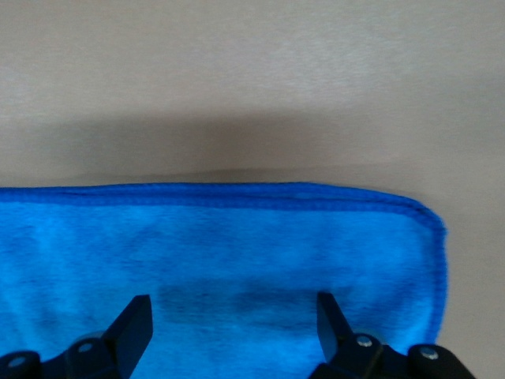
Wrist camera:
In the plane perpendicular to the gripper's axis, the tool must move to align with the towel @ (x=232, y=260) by 0.0 in left and 1.1 in up.
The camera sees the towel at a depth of 5.9 in.
